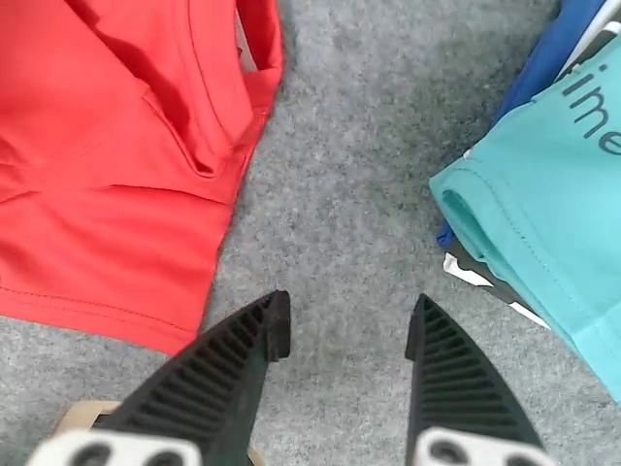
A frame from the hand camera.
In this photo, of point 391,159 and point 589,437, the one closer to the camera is point 391,159.
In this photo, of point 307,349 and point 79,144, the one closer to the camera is point 79,144.
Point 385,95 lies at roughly 0.21 m from the camera.
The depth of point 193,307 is 0.22 m.
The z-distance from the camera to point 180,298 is 0.22 m.
